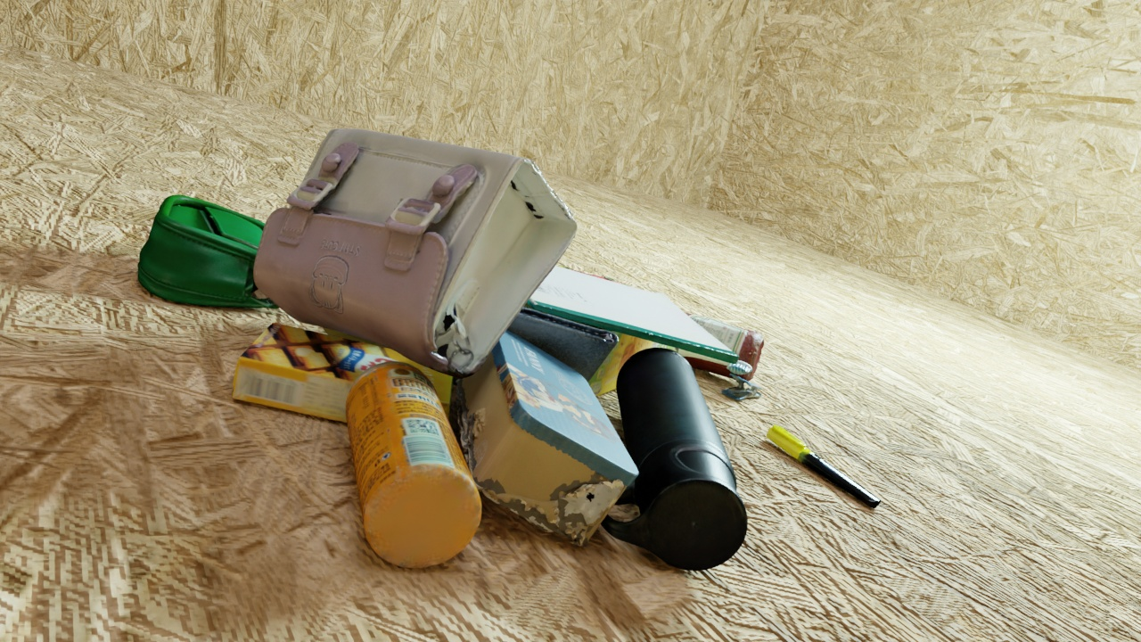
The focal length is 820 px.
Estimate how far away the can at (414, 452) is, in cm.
46.0
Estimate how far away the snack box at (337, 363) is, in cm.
57.4
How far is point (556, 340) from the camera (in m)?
0.617
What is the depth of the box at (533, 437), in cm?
53.2
